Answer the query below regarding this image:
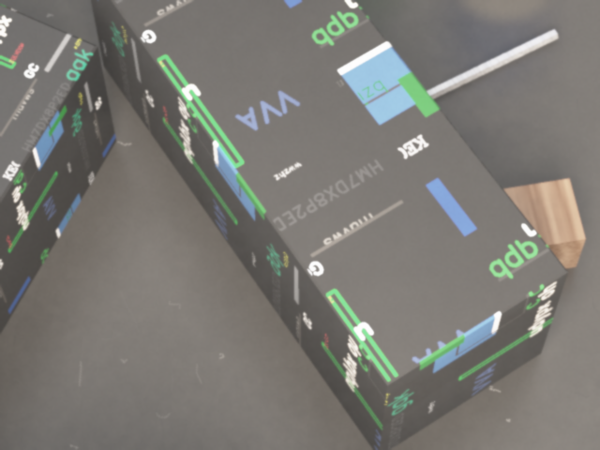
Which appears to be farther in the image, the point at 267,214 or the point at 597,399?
the point at 597,399

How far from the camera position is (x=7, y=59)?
0.617 meters

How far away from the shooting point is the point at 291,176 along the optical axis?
0.595 m

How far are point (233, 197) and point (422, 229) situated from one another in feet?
0.229

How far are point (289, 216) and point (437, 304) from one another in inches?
2.22

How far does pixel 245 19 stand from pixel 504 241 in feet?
0.391

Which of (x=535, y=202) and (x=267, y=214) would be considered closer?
(x=267, y=214)

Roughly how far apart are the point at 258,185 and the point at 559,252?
0.121 m

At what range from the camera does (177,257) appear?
66.4cm

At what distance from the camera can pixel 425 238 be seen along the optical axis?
0.586m

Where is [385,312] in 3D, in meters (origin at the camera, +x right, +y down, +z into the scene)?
(0.027, 0.028, 0.575)

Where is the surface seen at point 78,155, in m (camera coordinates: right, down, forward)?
(-0.079, -0.025, 0.649)

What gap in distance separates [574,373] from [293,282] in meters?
0.113

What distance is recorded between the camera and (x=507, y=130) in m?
0.686

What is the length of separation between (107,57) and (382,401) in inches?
7.26

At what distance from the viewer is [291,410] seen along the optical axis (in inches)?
25.16

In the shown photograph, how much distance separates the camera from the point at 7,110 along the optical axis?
0.609m

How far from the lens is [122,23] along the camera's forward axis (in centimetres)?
62.9

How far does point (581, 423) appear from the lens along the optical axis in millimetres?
637

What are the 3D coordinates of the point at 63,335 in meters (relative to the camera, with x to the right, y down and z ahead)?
(-0.085, 0.040, 0.651)
